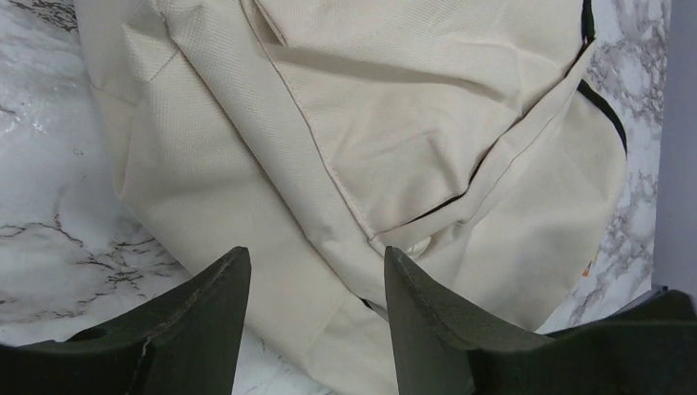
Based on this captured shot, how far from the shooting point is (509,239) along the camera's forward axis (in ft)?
1.019

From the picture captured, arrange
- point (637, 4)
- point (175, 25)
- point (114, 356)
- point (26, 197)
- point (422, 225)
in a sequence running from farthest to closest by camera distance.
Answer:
point (637, 4)
point (422, 225)
point (26, 197)
point (175, 25)
point (114, 356)

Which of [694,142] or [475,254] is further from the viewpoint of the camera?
[694,142]

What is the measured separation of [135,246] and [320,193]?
9.2 centimetres

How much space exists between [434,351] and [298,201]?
13.3cm

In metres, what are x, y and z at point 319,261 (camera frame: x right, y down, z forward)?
(-0.016, 0.035, 0.228)

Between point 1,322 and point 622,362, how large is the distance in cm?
21.2

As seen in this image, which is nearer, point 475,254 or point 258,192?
point 258,192

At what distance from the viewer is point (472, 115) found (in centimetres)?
22.9

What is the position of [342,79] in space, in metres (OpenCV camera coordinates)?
(-0.003, -0.053, 0.187)

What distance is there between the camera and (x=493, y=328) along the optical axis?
0.077m

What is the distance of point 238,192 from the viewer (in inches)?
7.24

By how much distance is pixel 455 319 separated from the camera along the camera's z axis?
0.082 meters

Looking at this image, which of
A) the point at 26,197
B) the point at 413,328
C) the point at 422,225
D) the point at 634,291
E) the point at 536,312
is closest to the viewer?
the point at 413,328

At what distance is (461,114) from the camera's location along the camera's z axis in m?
0.223

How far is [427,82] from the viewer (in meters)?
0.208

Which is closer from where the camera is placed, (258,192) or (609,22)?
(258,192)

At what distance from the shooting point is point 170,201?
167mm

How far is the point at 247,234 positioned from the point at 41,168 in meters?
0.090

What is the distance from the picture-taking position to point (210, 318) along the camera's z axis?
3.82 inches

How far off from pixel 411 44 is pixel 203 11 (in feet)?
0.313

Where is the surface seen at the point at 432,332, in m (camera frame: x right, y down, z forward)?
(0.016, 0.025, 0.077)

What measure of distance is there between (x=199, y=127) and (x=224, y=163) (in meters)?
0.020
